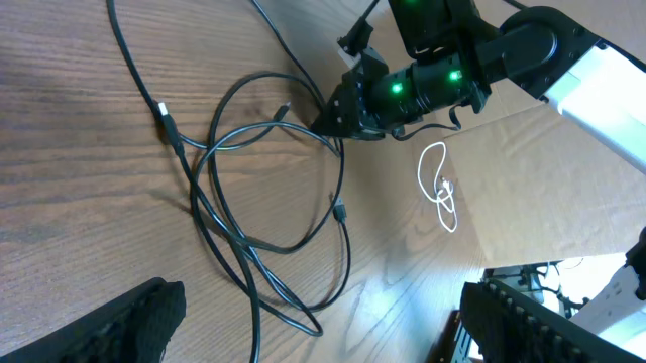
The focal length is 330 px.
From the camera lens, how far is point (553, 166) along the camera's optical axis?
81.9 centimetres

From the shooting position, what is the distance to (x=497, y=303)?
3.47 inches

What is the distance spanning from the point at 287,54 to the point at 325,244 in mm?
257

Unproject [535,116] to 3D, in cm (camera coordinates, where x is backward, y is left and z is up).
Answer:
(-81.4, -52.5, 16.4)

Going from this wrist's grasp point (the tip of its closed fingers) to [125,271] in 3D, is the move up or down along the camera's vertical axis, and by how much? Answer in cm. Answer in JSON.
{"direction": "down", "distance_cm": 2.8}

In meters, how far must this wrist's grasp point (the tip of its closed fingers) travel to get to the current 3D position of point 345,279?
0.330

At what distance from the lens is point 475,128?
89.5 centimetres

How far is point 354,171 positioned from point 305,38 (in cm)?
21.3

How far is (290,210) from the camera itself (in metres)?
0.367

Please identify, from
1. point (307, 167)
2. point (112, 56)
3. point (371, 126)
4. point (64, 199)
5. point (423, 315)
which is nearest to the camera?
point (64, 199)

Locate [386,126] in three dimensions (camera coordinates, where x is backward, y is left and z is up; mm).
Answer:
(-368, -68, 62)

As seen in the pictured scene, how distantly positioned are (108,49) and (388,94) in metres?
0.253

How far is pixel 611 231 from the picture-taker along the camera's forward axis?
2.593ft

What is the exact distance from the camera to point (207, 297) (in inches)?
10.41

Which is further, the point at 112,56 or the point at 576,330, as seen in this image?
the point at 112,56

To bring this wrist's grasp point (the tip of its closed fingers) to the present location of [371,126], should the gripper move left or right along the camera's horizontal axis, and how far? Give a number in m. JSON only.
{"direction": "right", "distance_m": 0.052}

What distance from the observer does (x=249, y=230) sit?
0.317 m

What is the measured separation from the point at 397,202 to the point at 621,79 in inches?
14.68

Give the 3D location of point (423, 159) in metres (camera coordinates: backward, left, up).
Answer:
(-0.759, -0.226, 0.051)

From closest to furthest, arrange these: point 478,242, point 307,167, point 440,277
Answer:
point 307,167
point 440,277
point 478,242

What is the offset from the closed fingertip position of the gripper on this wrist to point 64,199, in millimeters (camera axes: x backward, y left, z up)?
(-112, 166, 23)

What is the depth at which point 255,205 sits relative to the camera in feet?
1.086

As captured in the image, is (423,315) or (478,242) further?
(478,242)

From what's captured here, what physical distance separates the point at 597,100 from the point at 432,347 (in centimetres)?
45.2

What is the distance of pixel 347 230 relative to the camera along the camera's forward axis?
0.445 metres

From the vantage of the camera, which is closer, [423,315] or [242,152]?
[242,152]

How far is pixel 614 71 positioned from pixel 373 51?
230 mm
